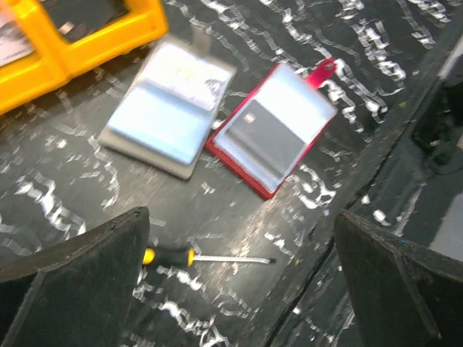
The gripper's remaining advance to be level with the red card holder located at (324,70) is 29.1 cm.
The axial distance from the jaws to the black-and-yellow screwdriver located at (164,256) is 5.9 cm.
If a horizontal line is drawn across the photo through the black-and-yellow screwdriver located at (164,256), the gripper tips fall above it.
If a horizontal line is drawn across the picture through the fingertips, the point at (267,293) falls below it.
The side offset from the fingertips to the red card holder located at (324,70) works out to 10.7 cm to the right.
